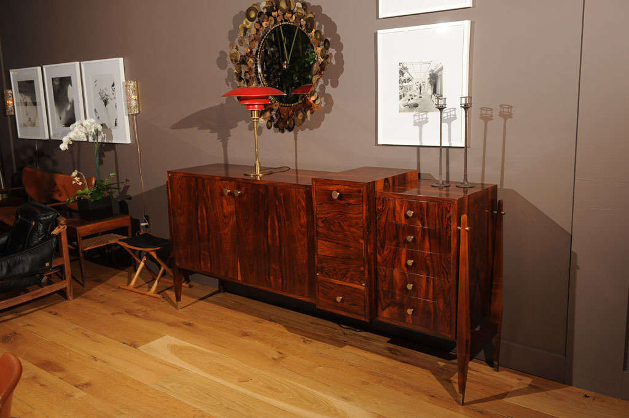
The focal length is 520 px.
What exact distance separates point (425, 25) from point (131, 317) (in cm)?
324

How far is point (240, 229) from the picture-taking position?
3.92 metres

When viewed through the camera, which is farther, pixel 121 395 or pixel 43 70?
pixel 43 70

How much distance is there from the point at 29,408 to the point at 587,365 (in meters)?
3.32

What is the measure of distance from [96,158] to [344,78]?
3338 millimetres

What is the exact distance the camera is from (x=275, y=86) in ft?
13.8

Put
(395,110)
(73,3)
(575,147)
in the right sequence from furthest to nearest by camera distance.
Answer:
(73,3), (395,110), (575,147)

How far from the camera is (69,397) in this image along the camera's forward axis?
319 centimetres

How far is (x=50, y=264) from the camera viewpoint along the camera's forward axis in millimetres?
4535

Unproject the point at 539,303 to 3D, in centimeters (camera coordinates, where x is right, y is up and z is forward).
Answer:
(140, -59, 326)

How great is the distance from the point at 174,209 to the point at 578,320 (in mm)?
3077

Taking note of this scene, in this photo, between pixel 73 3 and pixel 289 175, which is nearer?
pixel 289 175

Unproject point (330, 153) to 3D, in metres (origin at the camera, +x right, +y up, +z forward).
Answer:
(0.13, 0.43, 4.04)

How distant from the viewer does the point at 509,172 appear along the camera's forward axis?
10.6 feet

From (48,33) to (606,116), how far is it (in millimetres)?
6112

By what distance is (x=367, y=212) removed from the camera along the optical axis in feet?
10.3

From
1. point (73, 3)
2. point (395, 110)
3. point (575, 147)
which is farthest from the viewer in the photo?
point (73, 3)

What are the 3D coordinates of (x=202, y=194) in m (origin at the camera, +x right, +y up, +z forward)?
(-0.88, 0.11, 4.10)

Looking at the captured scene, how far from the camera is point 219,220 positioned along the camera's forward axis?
13.3 ft

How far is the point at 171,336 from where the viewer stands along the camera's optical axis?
3.98 meters

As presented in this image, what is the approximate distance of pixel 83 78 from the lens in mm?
5957

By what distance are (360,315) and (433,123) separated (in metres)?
1.36

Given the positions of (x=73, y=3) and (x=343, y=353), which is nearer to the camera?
(x=343, y=353)
